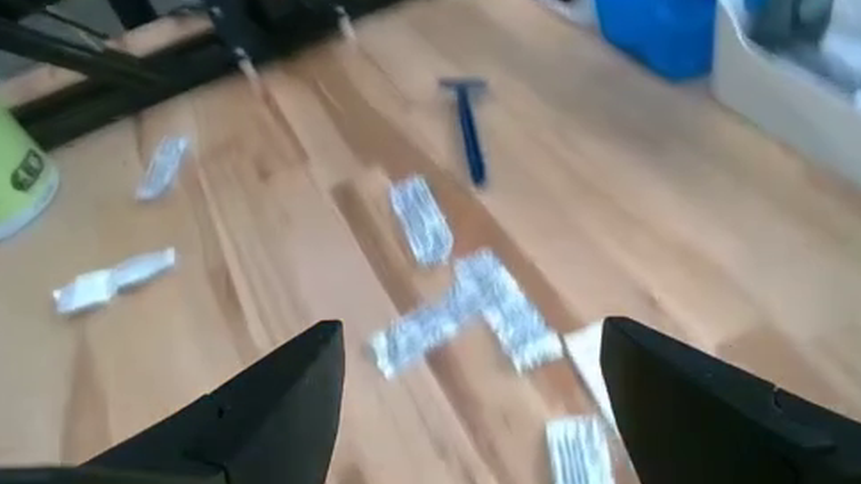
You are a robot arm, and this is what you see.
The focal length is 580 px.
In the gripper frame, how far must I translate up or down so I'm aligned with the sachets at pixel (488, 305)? 0.102 meters down
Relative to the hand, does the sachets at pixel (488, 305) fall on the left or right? right
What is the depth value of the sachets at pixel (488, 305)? approximately 0.345 meters
